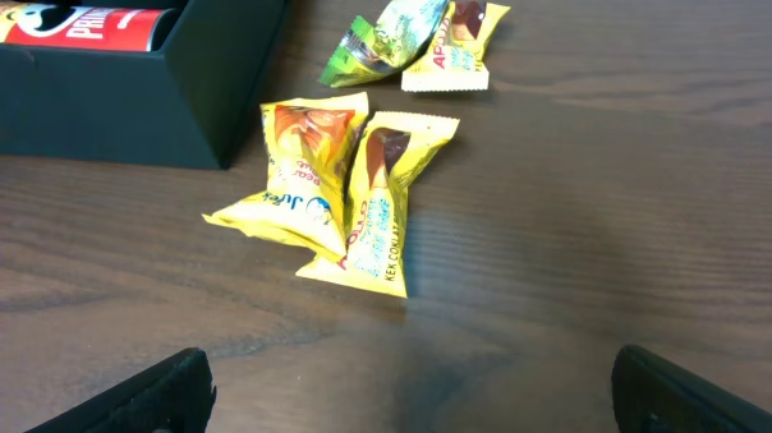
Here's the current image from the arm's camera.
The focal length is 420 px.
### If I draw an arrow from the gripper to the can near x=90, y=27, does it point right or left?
Left.

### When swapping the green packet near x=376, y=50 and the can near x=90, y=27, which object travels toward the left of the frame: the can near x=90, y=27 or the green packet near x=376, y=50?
The green packet.

